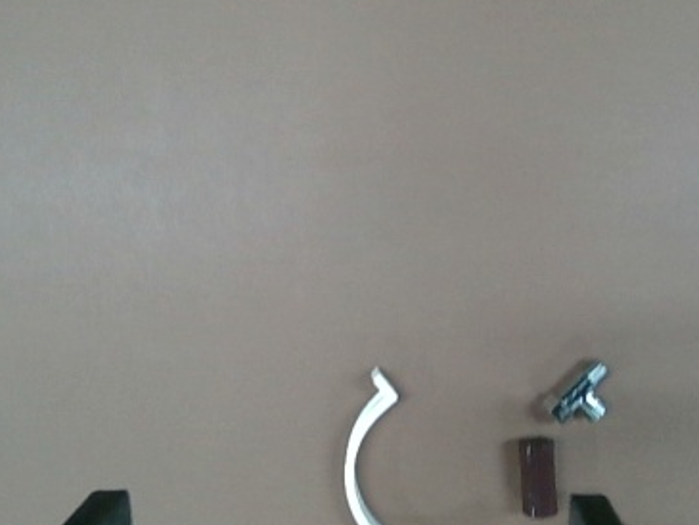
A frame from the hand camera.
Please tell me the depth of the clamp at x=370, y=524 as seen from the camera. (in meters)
0.610 meters
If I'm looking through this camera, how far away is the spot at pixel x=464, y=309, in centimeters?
62.0 centimeters
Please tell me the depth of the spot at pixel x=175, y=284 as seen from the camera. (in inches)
24.8 inches
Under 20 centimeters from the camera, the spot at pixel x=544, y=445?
No
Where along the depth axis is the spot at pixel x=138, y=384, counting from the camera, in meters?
0.633 meters
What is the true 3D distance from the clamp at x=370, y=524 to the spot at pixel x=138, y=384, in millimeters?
225 millimeters
